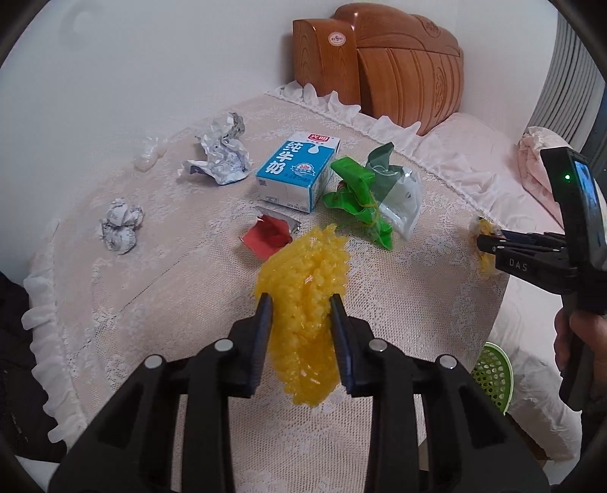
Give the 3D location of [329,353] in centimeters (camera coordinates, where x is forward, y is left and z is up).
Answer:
(10.6, -1.5, -5.2)

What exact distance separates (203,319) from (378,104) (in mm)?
631

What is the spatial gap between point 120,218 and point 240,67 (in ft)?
1.32

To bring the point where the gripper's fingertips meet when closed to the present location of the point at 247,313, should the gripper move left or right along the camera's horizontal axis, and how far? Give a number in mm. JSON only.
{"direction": "left", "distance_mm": 46}

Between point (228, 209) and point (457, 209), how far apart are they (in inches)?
11.59

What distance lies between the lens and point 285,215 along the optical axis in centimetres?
26.0

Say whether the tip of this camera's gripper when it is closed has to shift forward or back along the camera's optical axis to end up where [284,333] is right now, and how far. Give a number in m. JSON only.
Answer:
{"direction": "back", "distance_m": 0.023}

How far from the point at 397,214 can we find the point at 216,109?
43.0 cm

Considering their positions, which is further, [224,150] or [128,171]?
[128,171]

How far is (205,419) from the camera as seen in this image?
4.5 centimetres

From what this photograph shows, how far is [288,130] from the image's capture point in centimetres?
36.6

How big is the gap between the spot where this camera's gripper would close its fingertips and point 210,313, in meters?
0.11

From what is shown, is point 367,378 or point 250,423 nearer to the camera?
point 367,378

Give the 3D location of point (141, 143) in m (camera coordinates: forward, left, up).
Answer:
(0.314, 0.279, 0.183)

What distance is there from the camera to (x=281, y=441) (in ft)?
0.45

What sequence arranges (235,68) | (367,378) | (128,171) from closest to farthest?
(367,378) < (128,171) < (235,68)

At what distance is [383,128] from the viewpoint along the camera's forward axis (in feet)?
1.15

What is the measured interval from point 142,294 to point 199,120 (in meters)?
0.38

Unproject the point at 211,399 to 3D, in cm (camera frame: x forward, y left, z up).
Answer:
(5.2, 2.5, -4.3)

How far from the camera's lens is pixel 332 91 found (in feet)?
1.37

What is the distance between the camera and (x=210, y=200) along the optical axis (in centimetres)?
28.1

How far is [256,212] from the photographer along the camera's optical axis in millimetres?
265

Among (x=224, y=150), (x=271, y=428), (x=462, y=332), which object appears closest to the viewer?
(x=271, y=428)

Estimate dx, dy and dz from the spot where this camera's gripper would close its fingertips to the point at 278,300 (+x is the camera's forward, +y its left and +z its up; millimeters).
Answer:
(-14, 10, 8)

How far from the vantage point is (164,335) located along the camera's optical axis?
0.613ft

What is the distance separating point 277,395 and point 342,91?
1.937 feet
